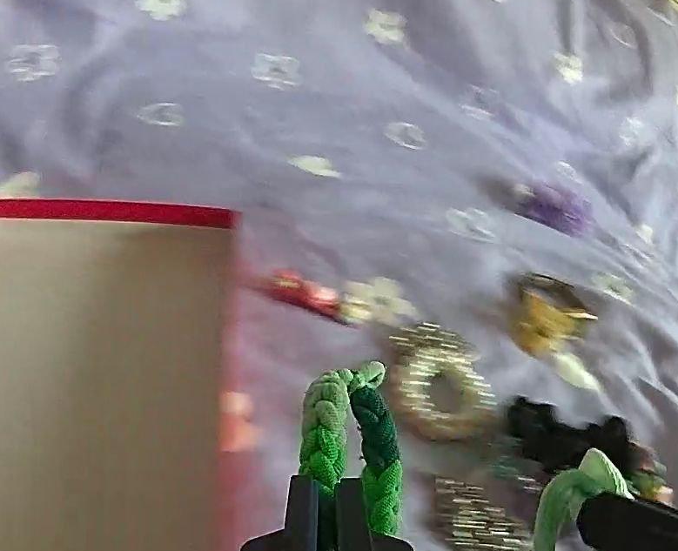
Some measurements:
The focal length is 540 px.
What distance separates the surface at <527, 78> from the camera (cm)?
Somewhere near 60.6 cm.

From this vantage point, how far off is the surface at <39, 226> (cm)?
The surface at <39, 226> sits about 32.6 cm away.

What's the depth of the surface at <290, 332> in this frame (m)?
Estimated at 0.309 m.

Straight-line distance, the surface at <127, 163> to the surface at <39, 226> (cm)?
~9.6 cm

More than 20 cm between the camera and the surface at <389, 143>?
Yes.

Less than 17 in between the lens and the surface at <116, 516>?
Yes.

